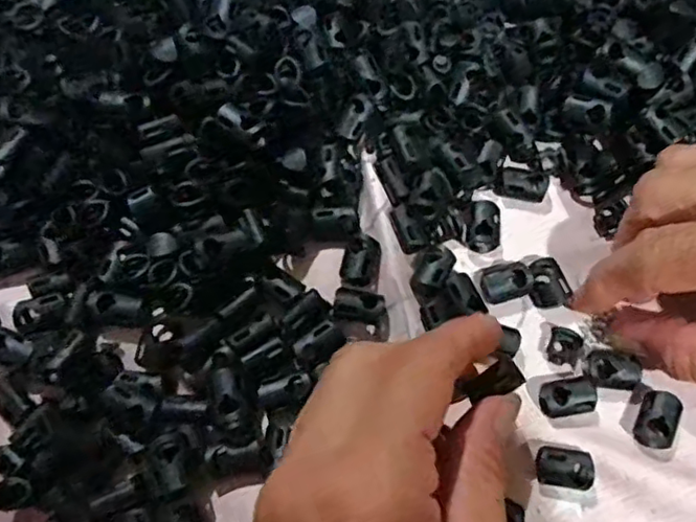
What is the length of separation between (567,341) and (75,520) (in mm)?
193

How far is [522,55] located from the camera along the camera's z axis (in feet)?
0.929

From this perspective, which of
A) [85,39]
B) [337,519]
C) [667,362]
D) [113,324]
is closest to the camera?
[337,519]

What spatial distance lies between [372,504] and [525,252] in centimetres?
14.4

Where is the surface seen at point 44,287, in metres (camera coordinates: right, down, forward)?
(-0.119, 0.010, 0.262)

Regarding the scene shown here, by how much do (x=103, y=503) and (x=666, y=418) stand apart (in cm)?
20.7

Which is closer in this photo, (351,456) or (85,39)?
(351,456)

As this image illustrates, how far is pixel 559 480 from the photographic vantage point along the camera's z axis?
0.751ft

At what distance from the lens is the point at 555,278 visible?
0.839 feet

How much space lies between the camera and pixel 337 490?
0.160 metres

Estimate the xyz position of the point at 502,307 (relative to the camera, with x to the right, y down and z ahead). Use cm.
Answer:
(6.5, 1.9, 26.3)

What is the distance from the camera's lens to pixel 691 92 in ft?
0.862

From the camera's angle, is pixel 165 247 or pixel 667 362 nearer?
pixel 667 362

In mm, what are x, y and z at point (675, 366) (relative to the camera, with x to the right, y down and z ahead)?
(120, 39, 227)

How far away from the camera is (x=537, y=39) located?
11.02 inches

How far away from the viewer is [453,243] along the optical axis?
0.268 meters

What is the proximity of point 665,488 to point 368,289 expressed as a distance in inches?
5.26

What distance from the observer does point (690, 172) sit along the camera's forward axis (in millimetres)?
223

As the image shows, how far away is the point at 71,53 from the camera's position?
11.20 inches

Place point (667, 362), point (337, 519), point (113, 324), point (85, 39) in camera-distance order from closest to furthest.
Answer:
point (337, 519)
point (667, 362)
point (113, 324)
point (85, 39)

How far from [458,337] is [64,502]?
0.502 feet

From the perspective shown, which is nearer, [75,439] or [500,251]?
[75,439]

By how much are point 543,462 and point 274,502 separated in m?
0.112
